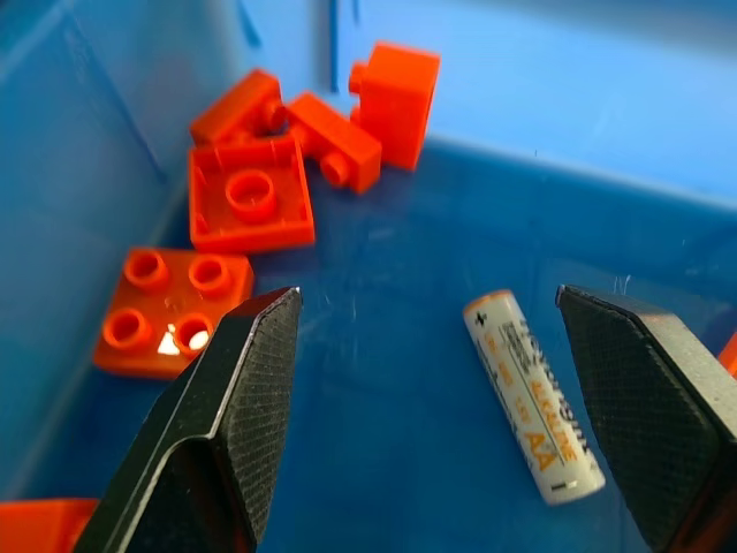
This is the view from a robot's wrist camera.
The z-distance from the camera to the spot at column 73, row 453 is 4.8 in.
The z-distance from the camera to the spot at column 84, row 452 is 4.8 in.
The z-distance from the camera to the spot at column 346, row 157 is 5.9 in.
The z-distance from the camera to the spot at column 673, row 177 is 6.7 in.
